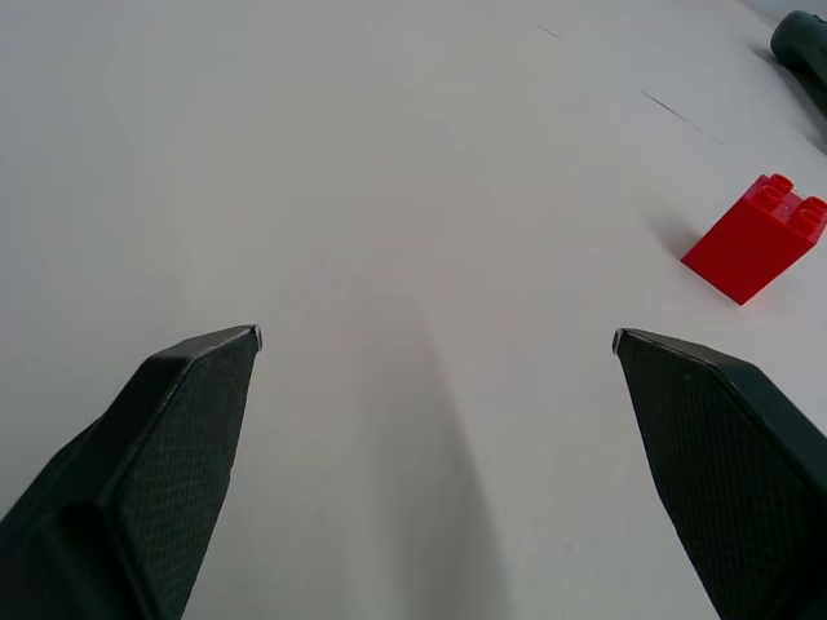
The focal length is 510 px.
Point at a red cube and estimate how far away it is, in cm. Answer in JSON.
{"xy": [757, 237], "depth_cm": 20.4}
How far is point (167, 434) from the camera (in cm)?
6.3
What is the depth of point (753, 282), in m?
0.211
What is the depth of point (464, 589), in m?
0.117
